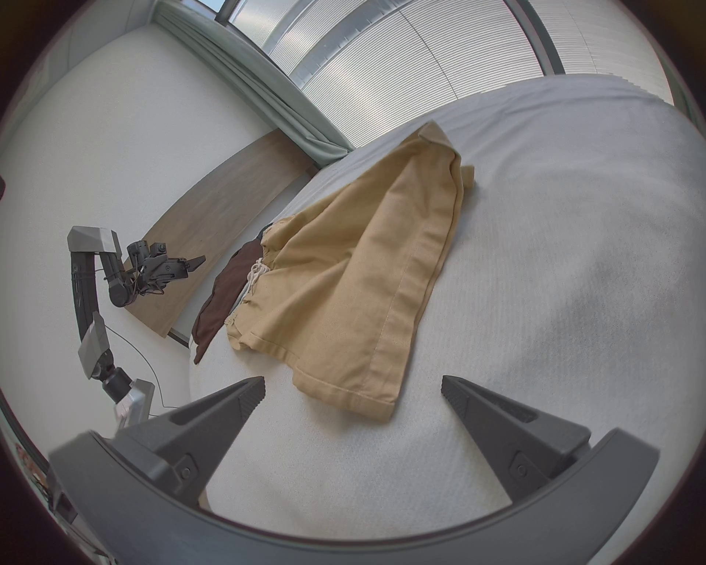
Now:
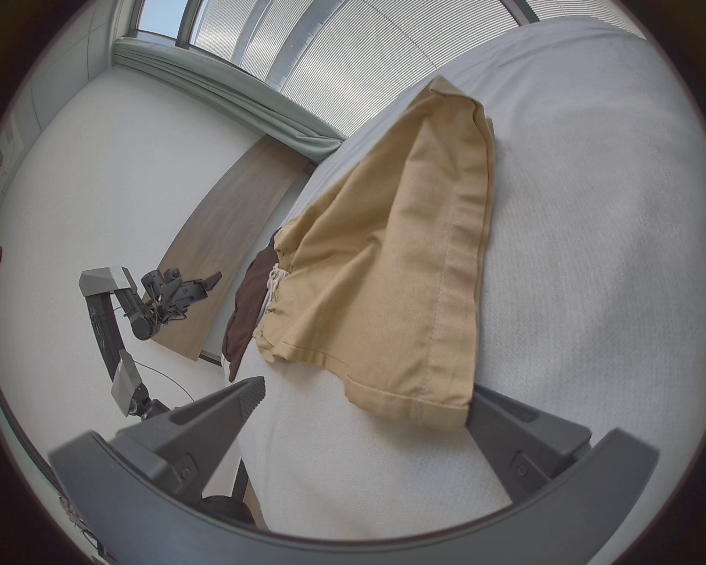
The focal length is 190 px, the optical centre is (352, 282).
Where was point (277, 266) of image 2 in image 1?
[260, 261]
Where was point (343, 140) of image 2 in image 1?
[350, 151]
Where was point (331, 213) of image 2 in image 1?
[317, 224]
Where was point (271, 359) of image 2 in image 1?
[238, 347]
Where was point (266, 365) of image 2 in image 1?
[232, 351]
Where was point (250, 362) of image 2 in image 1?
[218, 347]
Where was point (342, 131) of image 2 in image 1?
[351, 141]
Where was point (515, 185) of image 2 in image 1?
[477, 231]
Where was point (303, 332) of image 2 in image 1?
[271, 326]
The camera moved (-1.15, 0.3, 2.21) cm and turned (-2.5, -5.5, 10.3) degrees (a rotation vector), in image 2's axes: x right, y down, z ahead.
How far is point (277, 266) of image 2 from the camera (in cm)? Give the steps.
Same point in image 1: (260, 261)
Lens distortion: small
Corrected for the turn = (260, 261) rotated by (2.5, 5.5, -10.3) degrees = (278, 268)
Shift in y = 268 - 266 = 2 px, too small to triangulate
Estimated depth ≈ 41.7 cm
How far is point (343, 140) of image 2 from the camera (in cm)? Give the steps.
Same point in image 1: (350, 151)
Lens distortion: too large to triangulate
Estimated depth ≈ 108.4 cm
